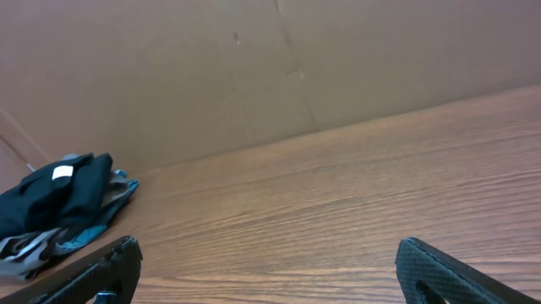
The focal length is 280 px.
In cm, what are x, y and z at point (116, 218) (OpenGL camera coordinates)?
(-32.9, -14.6, -58.9)

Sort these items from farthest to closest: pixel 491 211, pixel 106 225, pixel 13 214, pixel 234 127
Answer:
pixel 234 127 > pixel 106 225 > pixel 13 214 > pixel 491 211

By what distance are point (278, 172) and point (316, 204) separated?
0.138 metres

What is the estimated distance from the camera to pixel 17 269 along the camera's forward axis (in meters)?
0.466

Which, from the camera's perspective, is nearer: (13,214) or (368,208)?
(368,208)

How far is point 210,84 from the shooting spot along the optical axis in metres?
0.630

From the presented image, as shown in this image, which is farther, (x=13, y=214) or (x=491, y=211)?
(x=13, y=214)

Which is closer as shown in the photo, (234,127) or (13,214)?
(13,214)

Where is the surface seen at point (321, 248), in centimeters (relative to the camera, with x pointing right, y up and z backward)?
(6.5, -11.8, -33.0)

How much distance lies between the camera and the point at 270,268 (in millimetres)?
331

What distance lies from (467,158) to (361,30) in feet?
0.980

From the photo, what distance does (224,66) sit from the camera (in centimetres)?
60.3

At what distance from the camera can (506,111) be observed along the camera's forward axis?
0.457 m

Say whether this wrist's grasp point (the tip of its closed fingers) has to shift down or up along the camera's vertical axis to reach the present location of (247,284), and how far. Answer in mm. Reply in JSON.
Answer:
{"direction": "down", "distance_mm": 122}

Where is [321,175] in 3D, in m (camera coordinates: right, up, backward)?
(0.092, -0.042, -0.474)

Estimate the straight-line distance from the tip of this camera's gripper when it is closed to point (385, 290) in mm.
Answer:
222

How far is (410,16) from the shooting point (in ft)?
1.641

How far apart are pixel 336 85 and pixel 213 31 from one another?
28.3 centimetres

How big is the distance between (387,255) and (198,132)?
1.751ft

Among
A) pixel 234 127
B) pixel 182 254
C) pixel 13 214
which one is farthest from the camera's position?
pixel 234 127

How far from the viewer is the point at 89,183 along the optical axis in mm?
536

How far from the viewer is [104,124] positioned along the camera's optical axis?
0.735 m

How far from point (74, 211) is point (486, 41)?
81.6cm

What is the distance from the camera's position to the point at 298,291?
0.289m

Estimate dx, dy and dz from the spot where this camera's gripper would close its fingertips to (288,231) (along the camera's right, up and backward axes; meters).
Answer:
(0.028, -0.076, -0.282)

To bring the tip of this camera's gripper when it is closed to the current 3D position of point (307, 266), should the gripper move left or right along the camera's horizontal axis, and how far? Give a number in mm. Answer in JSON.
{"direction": "right", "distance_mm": 45}

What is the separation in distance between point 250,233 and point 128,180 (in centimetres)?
46.3
